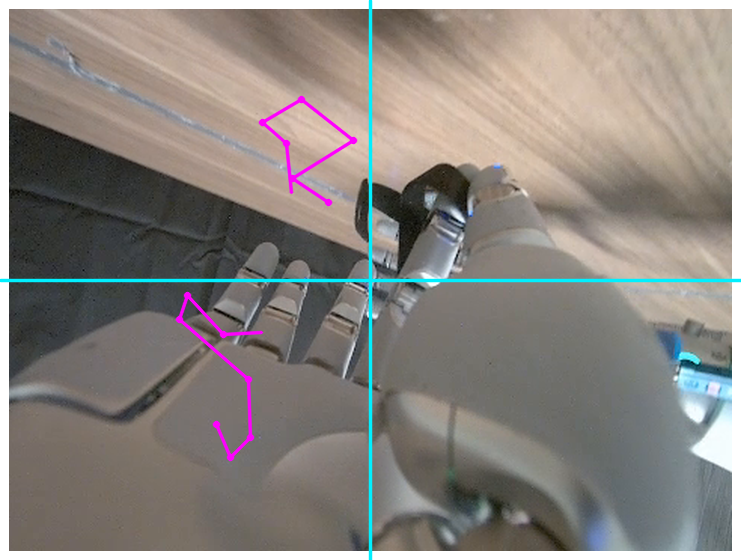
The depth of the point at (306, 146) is 28.8 cm.
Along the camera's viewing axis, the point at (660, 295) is 44.8 cm out.
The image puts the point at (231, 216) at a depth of 59.4 cm.
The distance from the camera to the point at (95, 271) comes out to 48.3 cm.
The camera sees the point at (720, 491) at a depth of 120.8 cm.
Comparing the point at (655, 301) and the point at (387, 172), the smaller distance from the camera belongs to the point at (387, 172).
